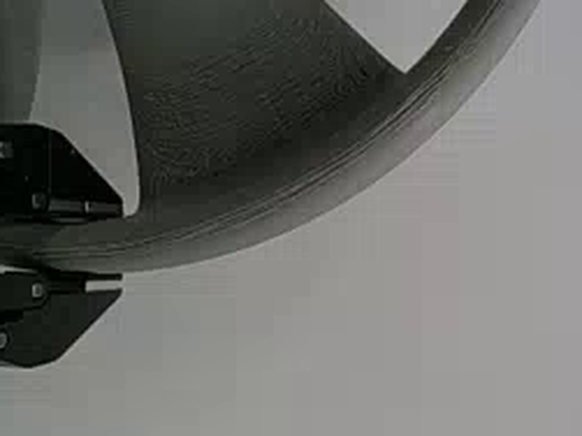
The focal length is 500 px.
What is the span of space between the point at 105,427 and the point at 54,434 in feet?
0.08

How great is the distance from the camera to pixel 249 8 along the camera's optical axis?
0.465 ft

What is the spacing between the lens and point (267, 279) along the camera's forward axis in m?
0.25

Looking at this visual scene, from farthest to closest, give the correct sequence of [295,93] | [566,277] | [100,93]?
[100,93]
[566,277]
[295,93]

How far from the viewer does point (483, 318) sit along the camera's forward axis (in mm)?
236

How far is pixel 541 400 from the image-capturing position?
9.06 inches

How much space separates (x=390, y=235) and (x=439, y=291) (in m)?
0.04

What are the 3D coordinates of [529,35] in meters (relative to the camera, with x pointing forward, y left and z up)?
(0.249, -0.120, 0.092)

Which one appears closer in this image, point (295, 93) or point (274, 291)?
point (295, 93)

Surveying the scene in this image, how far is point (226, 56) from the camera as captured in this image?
0.465ft

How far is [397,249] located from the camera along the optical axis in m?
0.24

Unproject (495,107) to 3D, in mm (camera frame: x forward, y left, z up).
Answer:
(246, -102, 55)

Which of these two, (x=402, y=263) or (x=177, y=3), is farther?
(x=402, y=263)

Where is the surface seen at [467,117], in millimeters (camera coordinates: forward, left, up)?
(247, -88, 50)

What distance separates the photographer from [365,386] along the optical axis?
0.777 ft

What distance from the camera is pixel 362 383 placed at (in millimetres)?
237

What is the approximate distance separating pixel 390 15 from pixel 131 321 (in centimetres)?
20.0

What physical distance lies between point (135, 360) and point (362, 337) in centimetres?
11.2

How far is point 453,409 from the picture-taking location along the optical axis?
233 mm

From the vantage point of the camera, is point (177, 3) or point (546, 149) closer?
point (177, 3)

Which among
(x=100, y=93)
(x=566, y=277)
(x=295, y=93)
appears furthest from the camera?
(x=100, y=93)

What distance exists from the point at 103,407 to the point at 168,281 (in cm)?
6.9
